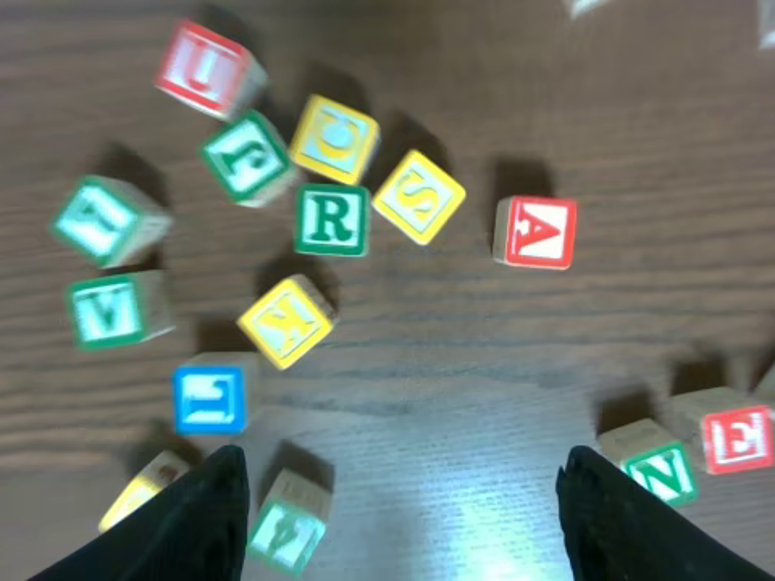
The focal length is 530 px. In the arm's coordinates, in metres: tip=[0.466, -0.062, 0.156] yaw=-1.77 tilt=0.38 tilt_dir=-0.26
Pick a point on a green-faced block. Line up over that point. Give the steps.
Green-faced block: pixel (333, 217)
Where the gripper would land: (388, 332)
Gap right in the picture ≈ -0.023 m
Gap up in the picture ≈ 0.054 m
Picture right, in the arm's axes = (cos(yaw), sin(yaw)) = (cos(-1.77), sin(-1.77)) = (-0.198, -0.980)
Picture up, in the arm's axes = (-sin(yaw), cos(yaw)) = (0.980, -0.198)
Move = gap right * picture right + gap up * picture up = -0.023 * (-0.198, -0.980) + 0.054 * (0.980, -0.198) = (0.057, 0.012) m
Goal = tip + move = (0.466, -0.062) + (0.057, 0.012) = (0.523, -0.050) m
Distance to move = sqrt(0.057^2 + 0.012^2) = 0.058 m
Lined up already (within 0.02 m)? 0.058 >= 0.02, so no
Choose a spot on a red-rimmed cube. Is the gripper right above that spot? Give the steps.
Red-rimmed cube: pixel (210, 75)
Where the gripper would land: (388, 332)
Gap right in the picture ≈ -0.075 m
Gap up in the picture ≈ 0.112 m
Picture right, in the arm's axes = (cos(yaw), sin(yaw)) = (cos(-1.77), sin(-1.77)) = (-0.198, -0.980)
Picture up, in the arm's axes = (-sin(yaw), cos(yaw)) = (0.980, -0.198)
Move = gap right * picture right + gap up * picture up = -0.075 * (-0.198, -0.980) + 0.112 * (0.980, -0.198) = (0.125, 0.051) m
Goal = tip + move = (0.466, -0.062) + (0.125, 0.051) = (0.591, -0.011) m
Distance to move = sqrt(0.125^2 + 0.051^2) = 0.135 m
Lined up (within 0.02 m)? 0.135 >= 0.02, so no
